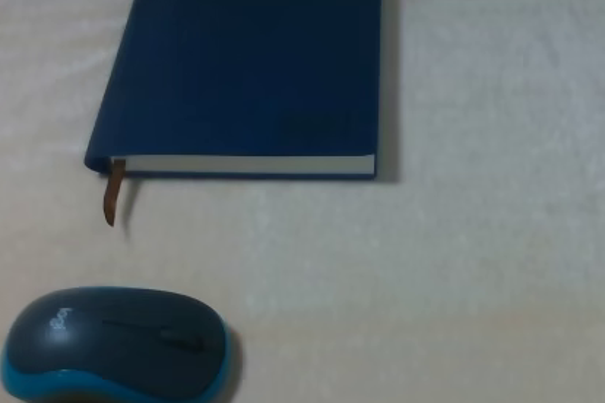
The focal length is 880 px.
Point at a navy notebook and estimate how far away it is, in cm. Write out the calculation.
Position in the image: (246, 72)
Opposite edges: (117, 52), (379, 56)
Size in the image = sqrt((379 - 117)**2 + (56 - 52)**2) = 262 px
True size ~ 15.5 cm
Depth = focal length * true size / size in the image = 880 * 15.5 / 262 = 52.1 cm
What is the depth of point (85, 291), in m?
0.399
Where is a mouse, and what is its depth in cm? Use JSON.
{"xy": [148, 351], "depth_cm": 38.0}
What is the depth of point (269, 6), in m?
0.557
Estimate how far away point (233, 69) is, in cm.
52.0
